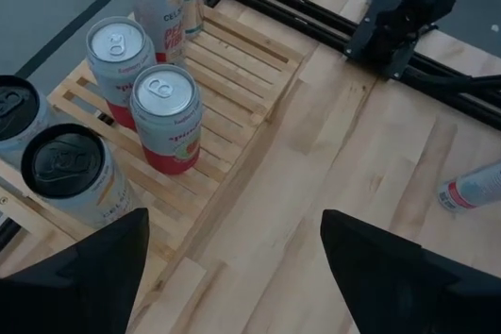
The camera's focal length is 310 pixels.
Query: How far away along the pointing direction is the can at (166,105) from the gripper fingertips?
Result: To be level with the can at (166,105), the gripper must still advance 165 millimetres.
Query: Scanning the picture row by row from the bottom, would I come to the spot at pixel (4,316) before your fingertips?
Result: Yes.
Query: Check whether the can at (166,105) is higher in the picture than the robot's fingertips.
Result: Yes.
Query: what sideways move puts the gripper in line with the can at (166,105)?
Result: The sideways correction needed to align the end effector with the can at (166,105) is 49 millimetres left.
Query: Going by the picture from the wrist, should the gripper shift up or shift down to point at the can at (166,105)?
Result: In my own camera frame, to point at the can at (166,105) I have to go up.
